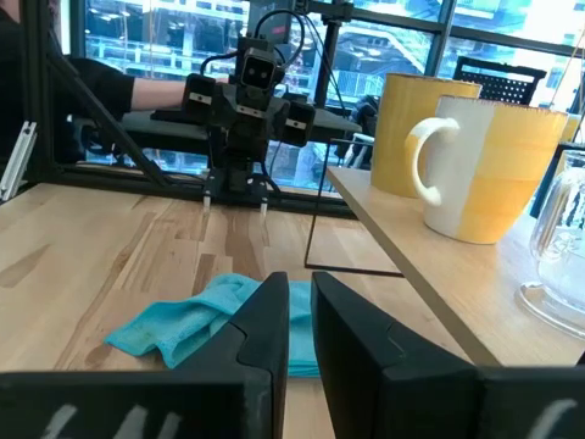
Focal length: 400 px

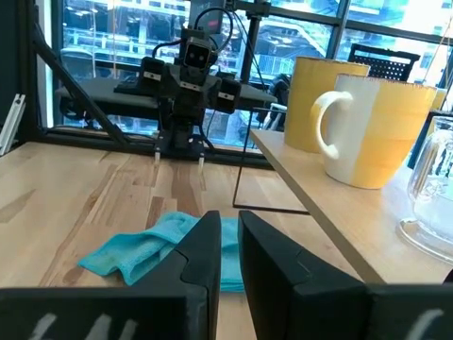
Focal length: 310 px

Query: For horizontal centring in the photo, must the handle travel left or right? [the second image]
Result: Left.
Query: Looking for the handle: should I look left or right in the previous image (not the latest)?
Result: Right.
